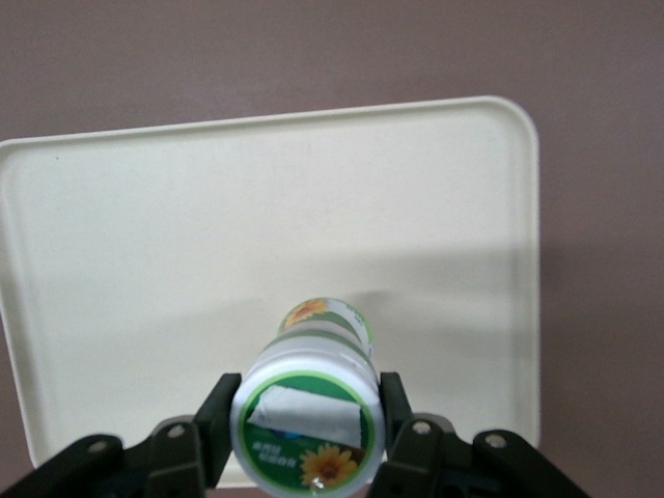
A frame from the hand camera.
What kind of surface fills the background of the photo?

A plain brownish surface

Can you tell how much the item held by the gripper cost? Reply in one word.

Unknown

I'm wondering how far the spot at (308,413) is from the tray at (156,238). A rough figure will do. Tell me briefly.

Best guess: 206 millimetres.

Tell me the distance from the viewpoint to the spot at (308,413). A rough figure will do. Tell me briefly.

Maybe 131 millimetres.

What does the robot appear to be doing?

The gripper is holding a white and green container over a tray, either picking it up or putting it down.

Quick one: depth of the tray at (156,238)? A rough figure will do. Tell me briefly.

Roughly 286 millimetres from the viewpoint.

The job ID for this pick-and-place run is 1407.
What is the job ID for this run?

The job ID for this run is 1407.

